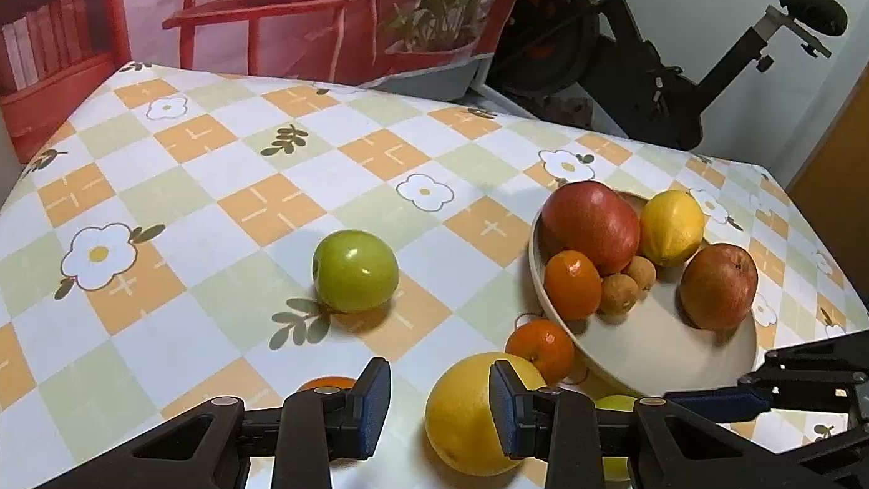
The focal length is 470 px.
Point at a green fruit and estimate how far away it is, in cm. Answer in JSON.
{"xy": [354, 270], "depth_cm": 23.6}
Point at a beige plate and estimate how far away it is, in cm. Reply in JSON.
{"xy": [649, 351], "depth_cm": 28.7}
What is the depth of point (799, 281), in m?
0.400
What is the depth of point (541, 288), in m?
0.270
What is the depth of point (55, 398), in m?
0.175
